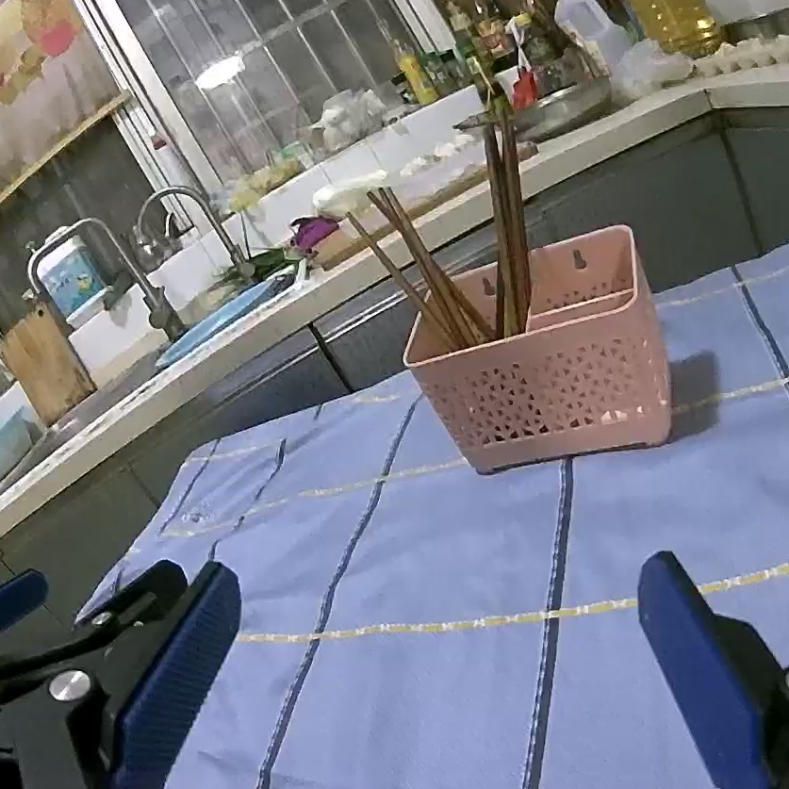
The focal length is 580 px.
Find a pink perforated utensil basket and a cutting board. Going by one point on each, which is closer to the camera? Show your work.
Pink perforated utensil basket: at (583, 380), depth ≈ 35.3 cm
Cutting board: at (38, 354), depth ≈ 116.8 cm
Depths: 35.3 < 116.8
Closer: pink perforated utensil basket
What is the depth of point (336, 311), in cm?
80.7
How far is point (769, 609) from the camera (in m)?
0.234
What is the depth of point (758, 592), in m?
0.245
